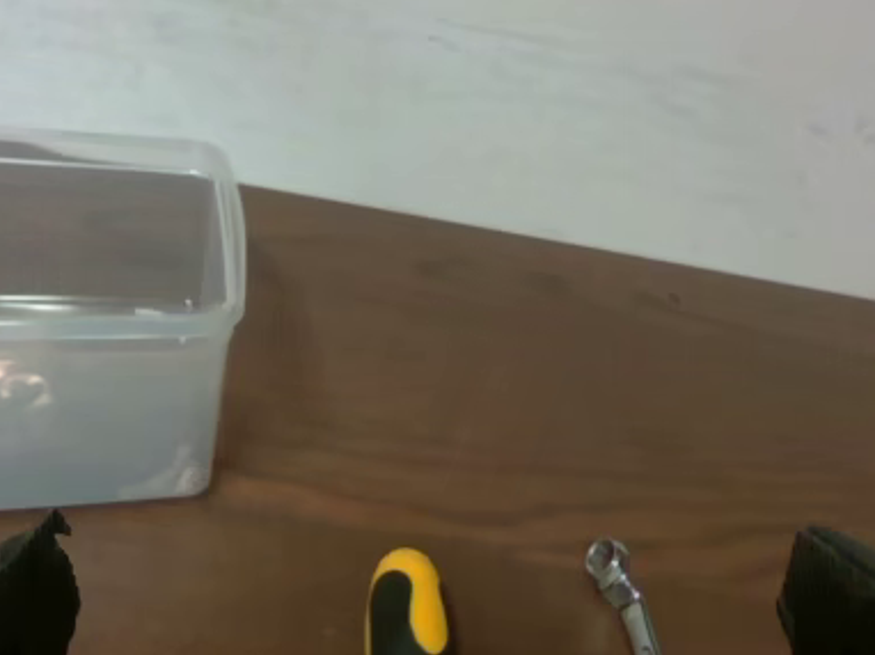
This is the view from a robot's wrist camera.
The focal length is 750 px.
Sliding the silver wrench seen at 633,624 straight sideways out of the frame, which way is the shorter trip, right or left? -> right
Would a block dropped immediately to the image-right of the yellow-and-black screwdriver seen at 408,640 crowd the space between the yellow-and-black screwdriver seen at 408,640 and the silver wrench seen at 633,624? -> yes
